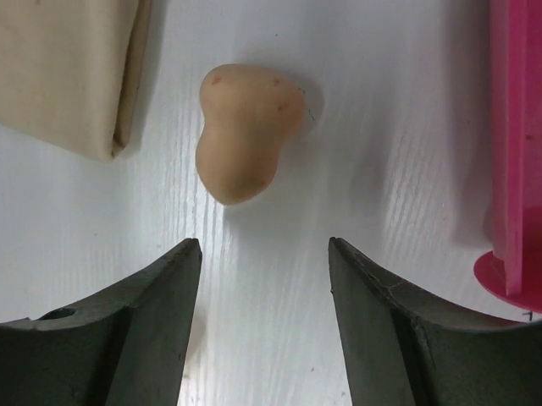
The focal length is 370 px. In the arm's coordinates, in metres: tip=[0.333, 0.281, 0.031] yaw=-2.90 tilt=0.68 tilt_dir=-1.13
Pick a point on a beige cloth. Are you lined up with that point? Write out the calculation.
Beige cloth: at (31, 63)
Spot straight below the gripper: (269, 230)
Gap right in the picture ≈ -0.096 m
Gap up in the picture ≈ 0.073 m
Picture right, in the arm's axes = (cos(yaw), sin(yaw)) = (cos(-2.90), sin(-2.90)) = (-0.971, -0.239)
Picture up, in the arm's axes = (-sin(yaw), cos(yaw)) = (0.239, -0.971)
Move = gap right × picture right + gap up × picture up = -0.096 × (-0.971, -0.239) + 0.073 × (0.239, -0.971) = (0.111, -0.048) m
Goal = tip + move = (0.333, 0.281) + (0.111, -0.048) = (0.444, 0.233) m
Length of the move = √(0.111² + (-0.048)²) = 0.121 m
Lined up (within 0.02 m)? 0.121 ≥ 0.02, so no
